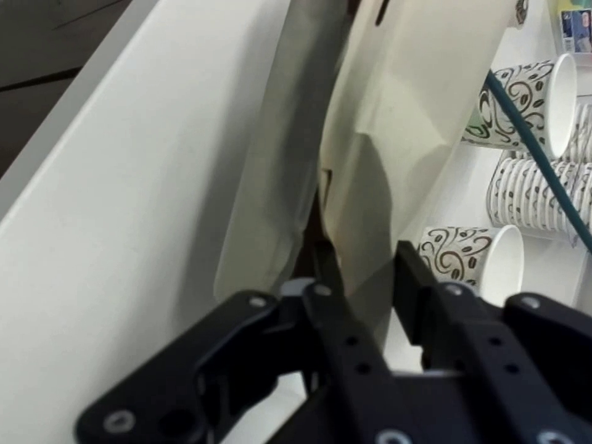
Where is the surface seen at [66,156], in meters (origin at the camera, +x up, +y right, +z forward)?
(0.030, -0.105, 0.202)

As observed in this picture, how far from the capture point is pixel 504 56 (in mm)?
593

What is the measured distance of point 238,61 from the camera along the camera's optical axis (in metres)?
0.268

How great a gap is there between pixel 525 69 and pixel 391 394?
1.280 ft

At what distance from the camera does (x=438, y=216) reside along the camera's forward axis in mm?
506

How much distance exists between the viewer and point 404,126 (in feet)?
0.514

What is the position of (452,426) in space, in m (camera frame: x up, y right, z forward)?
(-0.037, 0.028, 0.083)

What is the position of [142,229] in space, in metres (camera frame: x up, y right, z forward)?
(-0.004, -0.081, 0.234)

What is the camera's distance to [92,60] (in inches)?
8.97

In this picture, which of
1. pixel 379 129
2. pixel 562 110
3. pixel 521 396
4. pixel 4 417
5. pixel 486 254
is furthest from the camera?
pixel 562 110

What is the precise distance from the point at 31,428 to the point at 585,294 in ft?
2.144

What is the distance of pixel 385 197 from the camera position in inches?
6.23

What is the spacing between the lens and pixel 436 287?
5.14 inches

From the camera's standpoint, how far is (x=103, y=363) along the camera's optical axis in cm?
22.7

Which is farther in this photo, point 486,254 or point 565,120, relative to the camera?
point 565,120

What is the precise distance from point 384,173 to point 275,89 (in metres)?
0.053

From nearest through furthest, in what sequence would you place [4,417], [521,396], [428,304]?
[521,396] < [428,304] < [4,417]

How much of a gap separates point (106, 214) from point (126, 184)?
0.71 inches

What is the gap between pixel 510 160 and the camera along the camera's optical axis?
0.623 m

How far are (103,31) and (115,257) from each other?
17.4 centimetres

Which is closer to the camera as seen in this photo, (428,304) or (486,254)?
(428,304)

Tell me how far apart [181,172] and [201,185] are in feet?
0.052

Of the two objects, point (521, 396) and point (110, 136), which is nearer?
point (521, 396)
